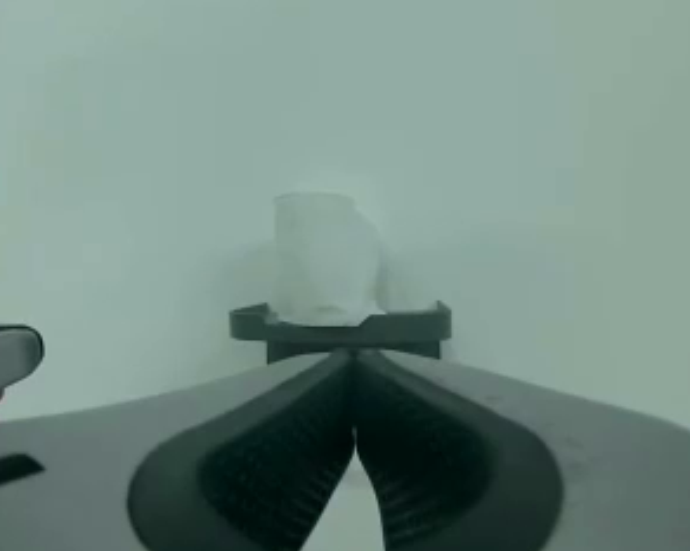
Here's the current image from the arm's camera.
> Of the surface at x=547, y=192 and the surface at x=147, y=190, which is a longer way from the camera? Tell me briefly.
The surface at x=147, y=190 is the farther one.
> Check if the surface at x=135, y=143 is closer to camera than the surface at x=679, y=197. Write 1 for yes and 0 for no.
0
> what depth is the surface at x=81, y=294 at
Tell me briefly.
The depth is 43.1cm.
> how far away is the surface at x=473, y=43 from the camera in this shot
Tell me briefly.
It's roughly 35.2cm from the lens.
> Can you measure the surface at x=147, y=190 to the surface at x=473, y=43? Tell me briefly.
I'd say 45.1cm.
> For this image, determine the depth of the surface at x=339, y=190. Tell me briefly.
Estimated at 37.7cm.
